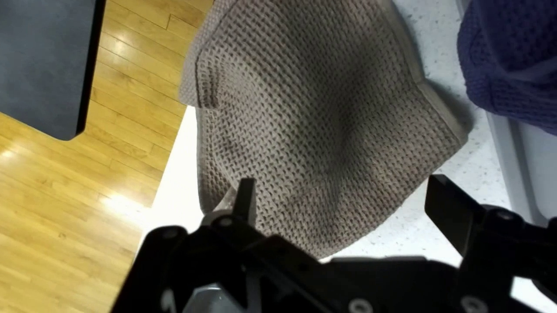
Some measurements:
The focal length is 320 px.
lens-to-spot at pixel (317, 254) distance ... 0.24 m
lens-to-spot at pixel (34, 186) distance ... 1.63 m
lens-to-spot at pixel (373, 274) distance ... 0.09 m
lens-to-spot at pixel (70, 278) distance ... 1.95 m
